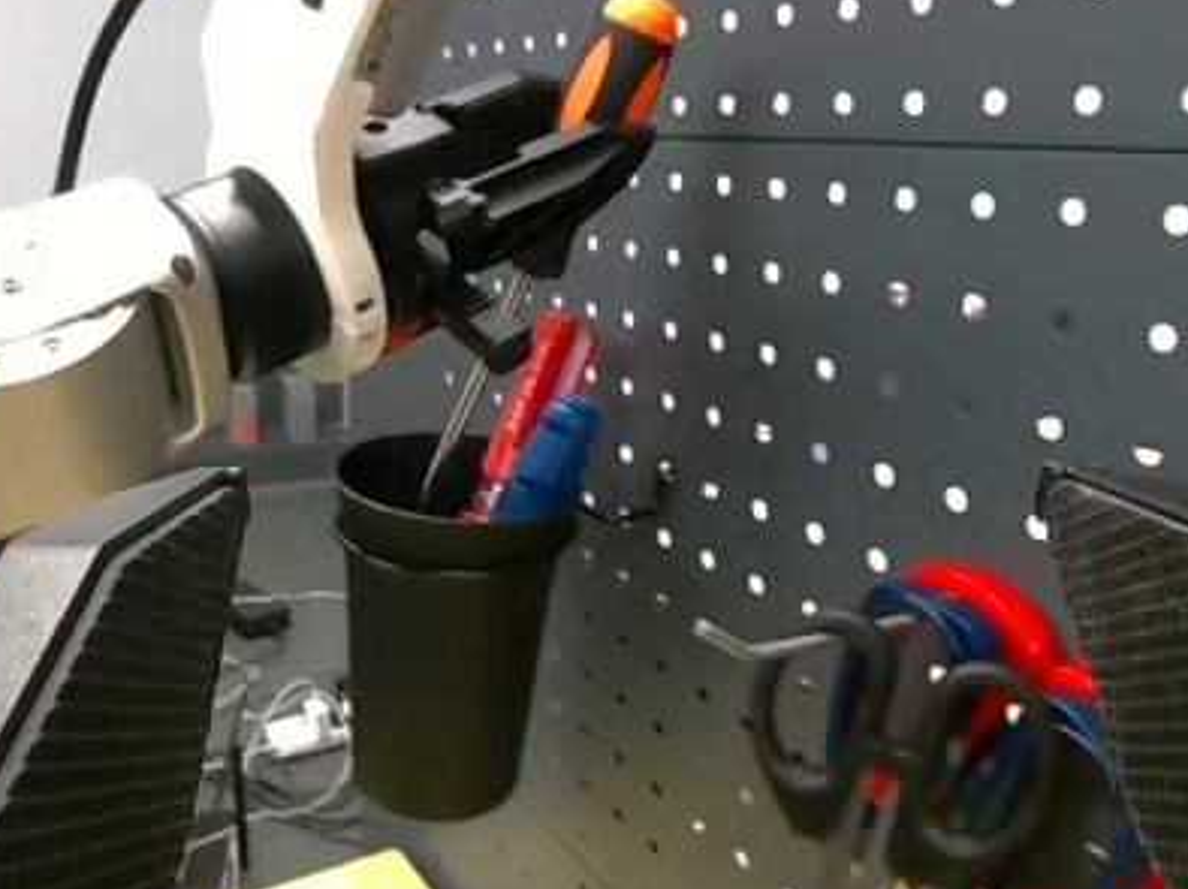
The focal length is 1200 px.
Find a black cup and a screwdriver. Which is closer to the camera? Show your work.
Black cup: at (420, 583), depth: about 37.4 cm
Screwdriver: at (613, 91), depth: about 30.3 cm
Comparison: 30.3 < 37.4
Closer to the camera: screwdriver
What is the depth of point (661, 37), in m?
0.296
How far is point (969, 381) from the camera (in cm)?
27.3
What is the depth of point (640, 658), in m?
0.425
